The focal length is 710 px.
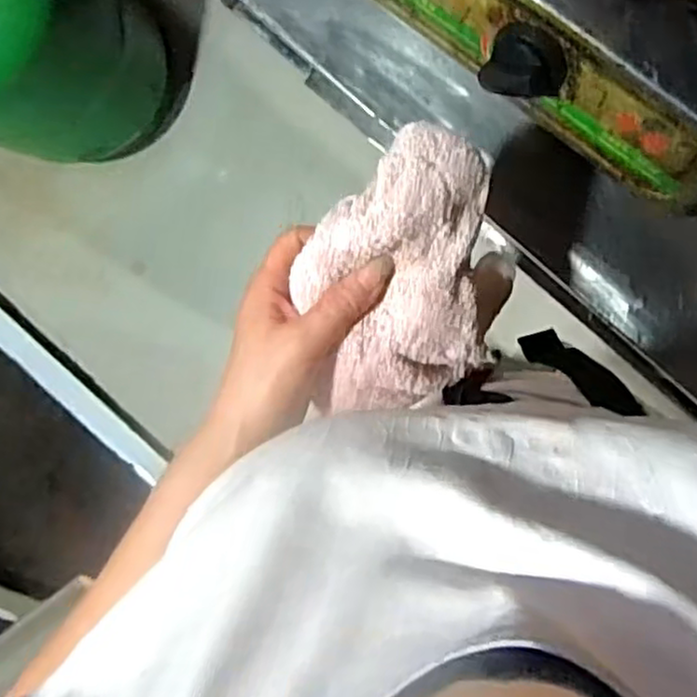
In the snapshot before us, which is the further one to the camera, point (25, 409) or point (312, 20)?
point (25, 409)

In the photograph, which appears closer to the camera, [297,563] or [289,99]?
[297,563]

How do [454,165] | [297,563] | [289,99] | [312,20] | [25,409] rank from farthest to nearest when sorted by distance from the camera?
[25,409] → [289,99] → [312,20] → [454,165] → [297,563]

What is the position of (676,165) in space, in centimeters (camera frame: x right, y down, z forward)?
(20.8, -11.5, 41.9)

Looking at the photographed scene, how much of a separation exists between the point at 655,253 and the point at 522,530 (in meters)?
0.334

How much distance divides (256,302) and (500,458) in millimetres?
177

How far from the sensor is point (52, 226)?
56.71 inches

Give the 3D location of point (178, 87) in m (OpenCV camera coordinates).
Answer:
(-0.333, -0.517, 1.371)

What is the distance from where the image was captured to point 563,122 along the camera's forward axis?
0.450m

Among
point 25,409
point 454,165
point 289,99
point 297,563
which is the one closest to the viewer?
point 297,563

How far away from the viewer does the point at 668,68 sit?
0.381m

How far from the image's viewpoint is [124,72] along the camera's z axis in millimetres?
1134

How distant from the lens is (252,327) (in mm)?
398

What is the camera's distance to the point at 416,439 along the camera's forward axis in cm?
28.4

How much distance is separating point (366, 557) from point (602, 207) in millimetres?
352

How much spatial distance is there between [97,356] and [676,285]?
121.9 centimetres

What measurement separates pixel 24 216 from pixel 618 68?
4.283ft

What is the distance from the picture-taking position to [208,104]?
4.504 feet

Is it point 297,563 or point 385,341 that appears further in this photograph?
point 385,341

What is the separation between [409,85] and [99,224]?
1.074 m

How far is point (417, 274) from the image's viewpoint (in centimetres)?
38.6

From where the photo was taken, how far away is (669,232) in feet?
1.623

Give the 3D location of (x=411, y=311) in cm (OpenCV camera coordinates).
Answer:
(3.5, -2.3, 39.1)
